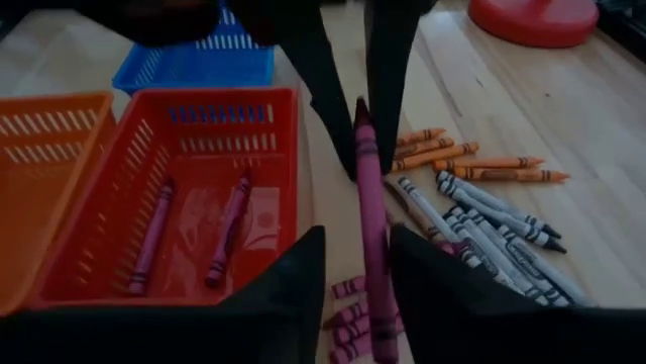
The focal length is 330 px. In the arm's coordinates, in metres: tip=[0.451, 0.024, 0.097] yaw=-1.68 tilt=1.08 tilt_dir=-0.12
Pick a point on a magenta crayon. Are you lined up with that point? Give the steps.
Magenta crayon: pixel (380, 296)
Where the gripper would land if lowered straight down: (359, 239)
Offset right in the image ≈ 0.006 m
Offset up in the image ≈ -0.016 m
Image right, in the arm's axes = (cos(yaw), sin(yaw)) = (cos(-1.68), sin(-1.68)) = (-0.109, -0.994)
Image up, in the arm's axes = (-sin(yaw), cos(yaw)) = (0.994, -0.109)
Move = offset right * image right + offset up * image up = 0.006 * (-0.109, -0.994) + (-0.016) * (0.994, -0.109) = (-0.017, -0.004) m
Target = tip + move = (0.451, 0.024) + (-0.017, -0.004) = (0.434, 0.020) m
Distance to move = sqrt((-0.017)^2 + (-0.004)^2) = 0.017 m
Lined up (within 0.02 m)? 0.017 < 0.02, so yes
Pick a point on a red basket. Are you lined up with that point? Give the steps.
Red basket: pixel (196, 134)
Where the gripper would land if lowered straight down: (359, 239)
Offset right in the image ≈ -0.109 m
Offset up in the image ≈ 0.134 m
Image right, in the arm's axes = (cos(yaw), sin(yaw)) = (cos(-1.68), sin(-1.68)) = (-0.109, -0.994)
Image up, in the arm's axes = (-sin(yaw), cos(yaw)) = (0.994, -0.109)
Move = offset right * image right + offset up * image up = -0.109 * (-0.109, -0.994) + 0.134 * (0.994, -0.109) = (0.145, 0.094) m
Target = tip + move = (0.451, 0.024) + (0.145, 0.094) = (0.596, 0.118) m
Distance to move = sqrt(0.145^2 + 0.094^2) = 0.173 m
Lined up (within 0.02 m)? 0.173 >= 0.02, so no
